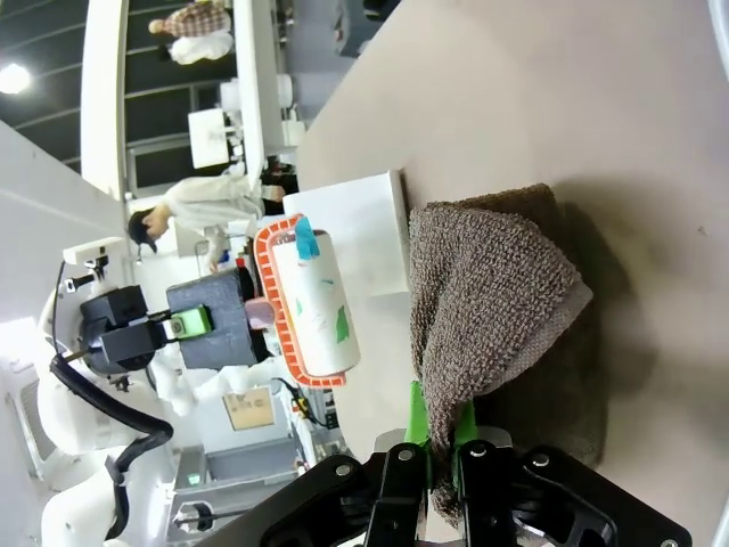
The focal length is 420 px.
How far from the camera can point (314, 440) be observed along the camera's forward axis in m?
2.139

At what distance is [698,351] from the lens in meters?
0.120

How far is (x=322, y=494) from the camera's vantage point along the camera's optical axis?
0.276 ft

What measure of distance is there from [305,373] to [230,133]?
15.370 ft

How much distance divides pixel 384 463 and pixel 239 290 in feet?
0.785

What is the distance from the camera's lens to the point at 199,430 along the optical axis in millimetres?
5267

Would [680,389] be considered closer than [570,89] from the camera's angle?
Yes

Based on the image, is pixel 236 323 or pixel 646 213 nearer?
pixel 646 213

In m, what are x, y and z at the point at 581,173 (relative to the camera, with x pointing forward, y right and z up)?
(0.168, 0.102, 0.051)

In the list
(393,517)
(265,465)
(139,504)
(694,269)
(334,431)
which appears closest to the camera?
(393,517)

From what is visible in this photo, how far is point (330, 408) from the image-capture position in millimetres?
2144

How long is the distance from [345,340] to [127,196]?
5982 millimetres

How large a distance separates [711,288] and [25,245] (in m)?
3.459

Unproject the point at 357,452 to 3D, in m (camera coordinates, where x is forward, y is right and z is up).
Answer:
(0.713, -0.003, -0.303)

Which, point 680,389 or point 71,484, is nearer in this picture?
point 680,389

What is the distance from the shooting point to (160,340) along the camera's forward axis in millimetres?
333

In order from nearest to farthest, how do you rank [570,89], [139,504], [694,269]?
1. [694,269]
2. [570,89]
3. [139,504]

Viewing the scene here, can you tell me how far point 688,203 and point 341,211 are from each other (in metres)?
0.278

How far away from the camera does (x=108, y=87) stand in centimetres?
462.4

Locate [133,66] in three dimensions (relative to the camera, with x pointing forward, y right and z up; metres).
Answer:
(4.779, -3.226, 3.140)

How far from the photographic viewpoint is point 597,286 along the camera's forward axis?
6.72 inches

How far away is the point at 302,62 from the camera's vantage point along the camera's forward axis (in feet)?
11.896

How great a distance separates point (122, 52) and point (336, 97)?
243.76 inches
